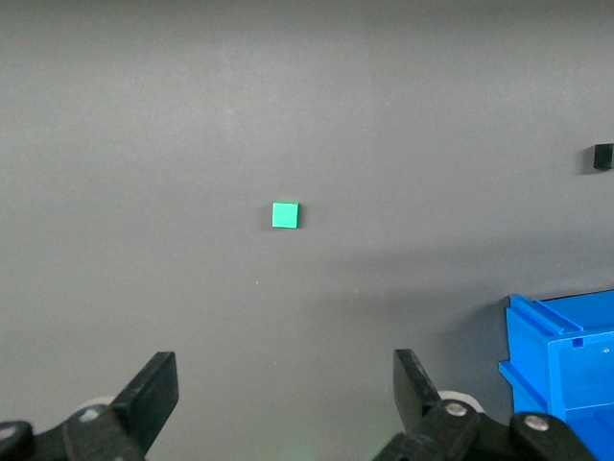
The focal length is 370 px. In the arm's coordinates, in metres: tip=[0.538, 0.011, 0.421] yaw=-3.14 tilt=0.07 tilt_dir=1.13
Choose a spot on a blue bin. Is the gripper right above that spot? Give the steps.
Blue bin: at (554, 359)
Where the gripper would land: (312, 232)
Error right in the picture ≈ 0.303 m
Error up in the picture ≈ -0.142 m
Picture right, in the arm's axes = (cos(yaw), sin(yaw)) = (cos(-3.14), sin(-3.14)) = (-1.000, -0.002)
Picture up, in the arm's axes = (-sin(yaw), cos(yaw)) = (0.002, -1.000)
Move = error right · picture right + error up · picture up = 0.303 · (-1.000, -0.002) + (-0.142) · (0.002, -1.000) = (-0.303, 0.141) m
New position = tip + move = (0.538, 0.011) + (-0.303, 0.141) = (0.235, 0.152) m
Length of the move = √((-0.303)² + 0.141²) = 0.334 m
Lined up (within 0.02 m)? 0.334 ≥ 0.02, so no
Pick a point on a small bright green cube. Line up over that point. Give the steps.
Small bright green cube: at (284, 210)
Where the gripper would land: (312, 232)
Error right in the picture ≈ -0.040 m
Error up in the picture ≈ 0.038 m
Picture right, in the arm's axes = (cos(yaw), sin(yaw)) = (cos(-3.14), sin(-3.14)) = (-1.000, -0.002)
Picture up, in the arm's axes = (-sin(yaw), cos(yaw)) = (0.002, -1.000)
Move = error right · picture right + error up · picture up = -0.040 · (-1.000, -0.002) + 0.038 · (0.002, -1.000) = (0.040, -0.038) m
New position = tip + move = (0.538, 0.011) + (0.040, -0.038) = (0.578, -0.027) m
Length of the move = √(0.040² + (-0.038)²) = 0.055 m
Already lined up (within 0.02 m)? 0.055 ≥ 0.02, so no
